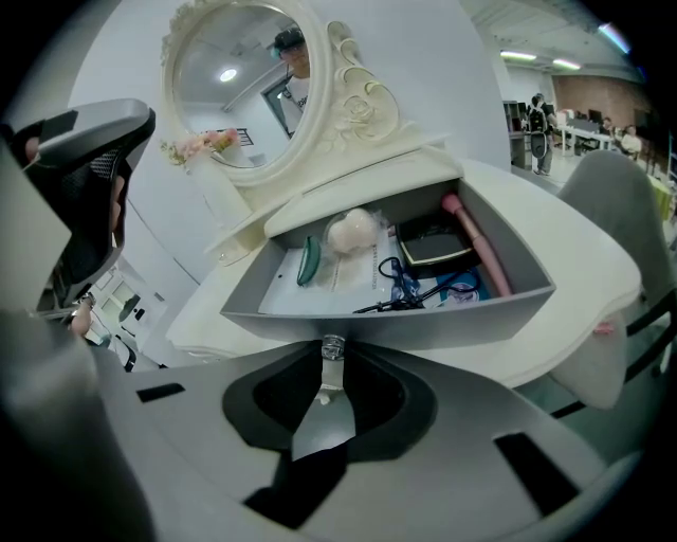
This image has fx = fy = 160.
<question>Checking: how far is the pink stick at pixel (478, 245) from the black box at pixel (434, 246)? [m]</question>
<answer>Around 0.037 m</answer>
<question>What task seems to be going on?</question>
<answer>A gripper seems to be opening or closing a drawer of small items at a dressing table.</answer>
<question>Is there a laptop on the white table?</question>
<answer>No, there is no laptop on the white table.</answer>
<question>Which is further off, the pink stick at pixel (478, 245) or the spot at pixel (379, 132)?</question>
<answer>The spot at pixel (379, 132)</answer>
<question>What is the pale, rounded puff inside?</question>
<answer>The grey drawer or tray</answer>
